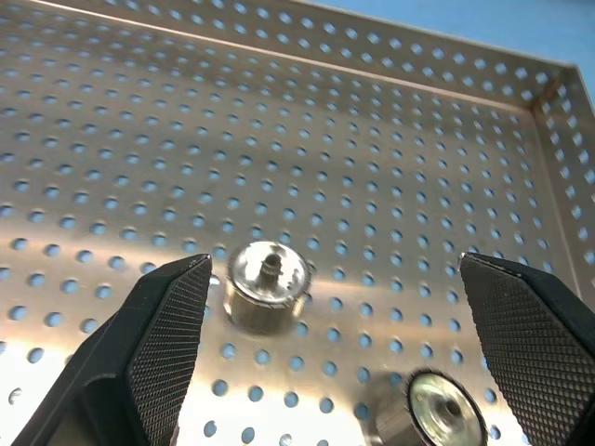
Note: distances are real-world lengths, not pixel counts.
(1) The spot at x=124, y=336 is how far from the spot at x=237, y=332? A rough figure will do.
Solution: 14 centimetres
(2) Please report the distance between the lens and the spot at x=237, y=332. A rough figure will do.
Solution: 19 centimetres
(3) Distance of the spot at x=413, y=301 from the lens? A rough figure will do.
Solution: 22 centimetres
